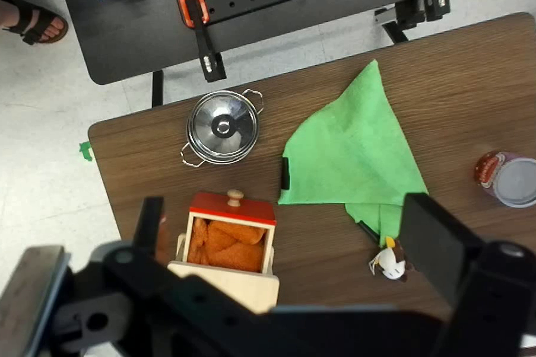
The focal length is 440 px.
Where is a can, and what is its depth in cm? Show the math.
Pixel: (516, 178)
Opposite edges: (498, 199), (525, 157)
Apparent size = √((525 - 498)² + (199 - 157)²) = 50 px
True size ≈ 6.1 cm
Distance = focal length × true size / apparent size = 440 × 6.1 / 50 = 53.7 cm
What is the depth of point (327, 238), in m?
0.658
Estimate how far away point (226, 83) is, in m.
1.348
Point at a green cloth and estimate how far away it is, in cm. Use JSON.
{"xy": [352, 166], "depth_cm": 60.3}
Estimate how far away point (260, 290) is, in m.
0.555
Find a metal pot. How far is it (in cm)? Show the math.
Pixel: (223, 120)
Opposite edges: (215, 163), (229, 90)
Apparent size = √((229 - 215)² + (163 - 90)²) = 74 px
True size ≈ 10.6 cm
Distance = focal length × true size / apparent size = 440 × 10.6 / 74 = 63.0 cm
